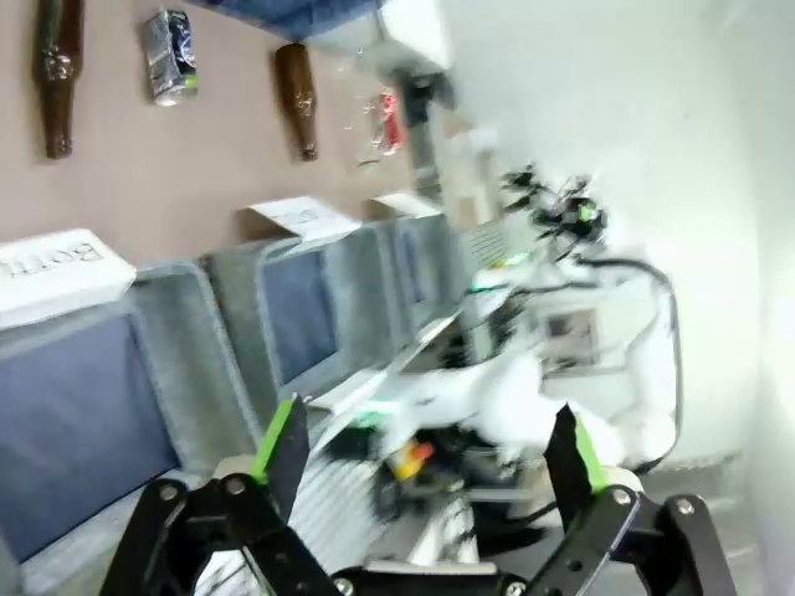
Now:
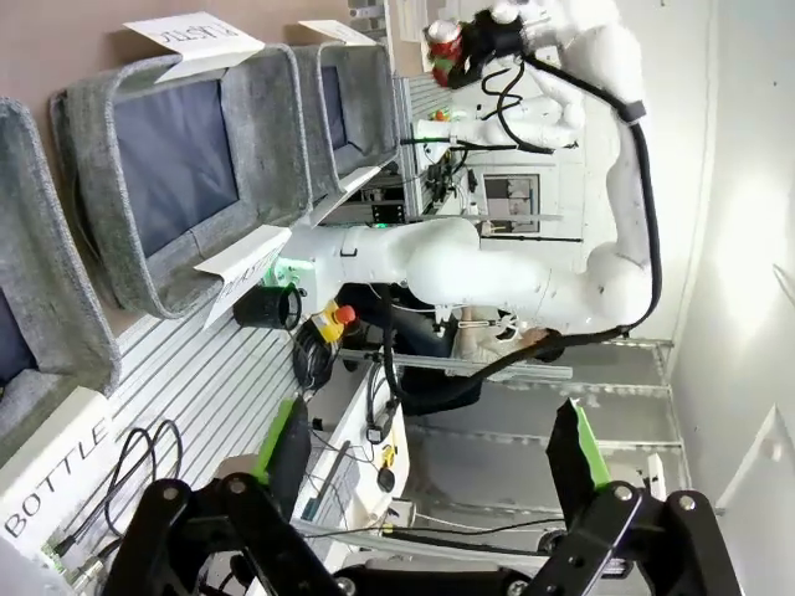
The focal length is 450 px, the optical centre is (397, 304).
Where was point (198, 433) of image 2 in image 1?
hidden
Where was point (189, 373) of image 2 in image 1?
hidden
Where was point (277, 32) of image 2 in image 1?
[357, 205]
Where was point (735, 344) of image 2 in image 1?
out of view
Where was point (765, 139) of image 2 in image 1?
out of view
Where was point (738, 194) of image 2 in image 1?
[784, 292]
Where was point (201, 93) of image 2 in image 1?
[307, 262]
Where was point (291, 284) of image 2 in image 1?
[371, 426]
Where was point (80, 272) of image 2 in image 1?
[240, 397]
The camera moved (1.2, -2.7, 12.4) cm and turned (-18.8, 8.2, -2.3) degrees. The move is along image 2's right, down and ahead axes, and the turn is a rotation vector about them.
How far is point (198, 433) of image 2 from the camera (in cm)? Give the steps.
Match in image 1: hidden, so can't triangulate
Estimated depth ≈ 70.2 cm
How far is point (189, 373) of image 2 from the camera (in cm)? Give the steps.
Match in image 1: hidden, so can't triangulate
Estimated depth ≈ 68.1 cm
